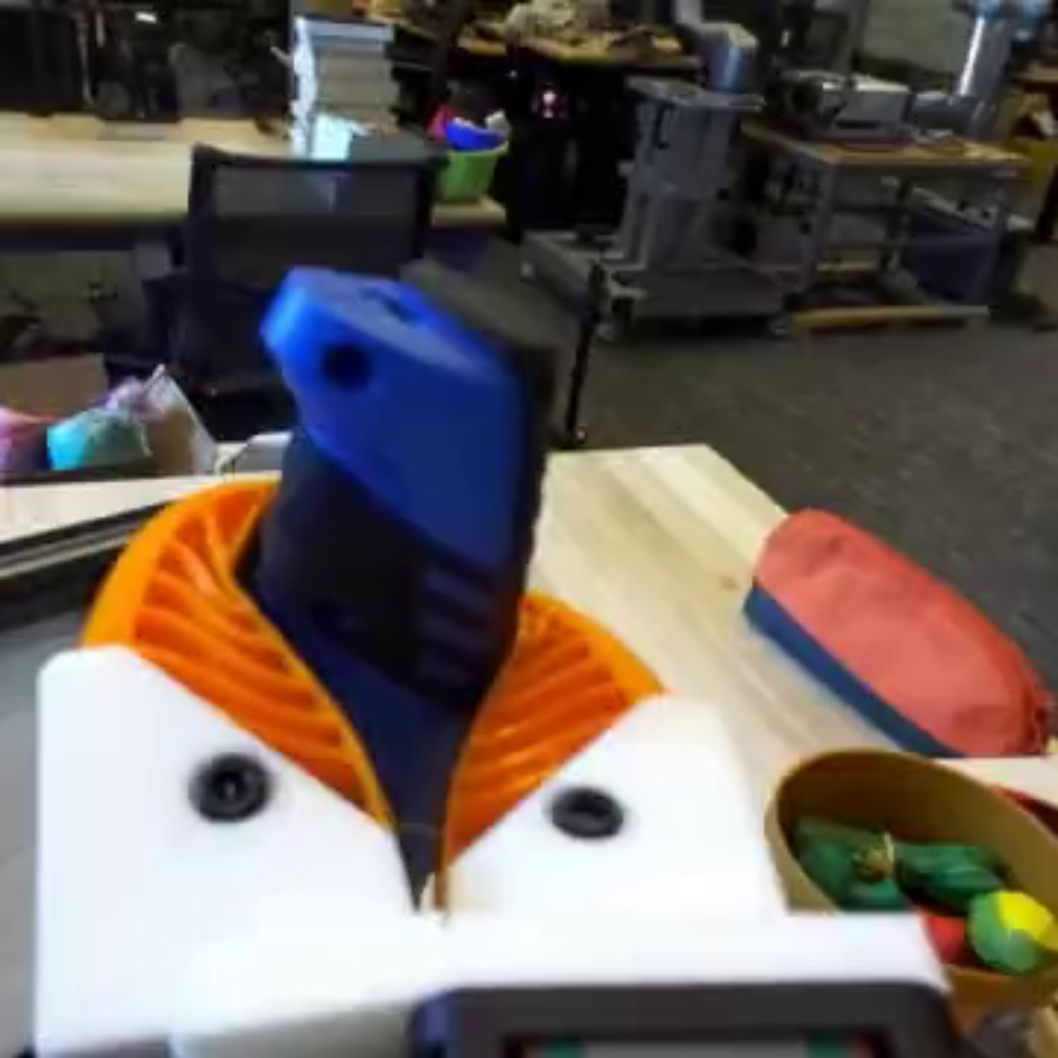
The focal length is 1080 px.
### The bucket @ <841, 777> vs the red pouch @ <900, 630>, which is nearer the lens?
bucket

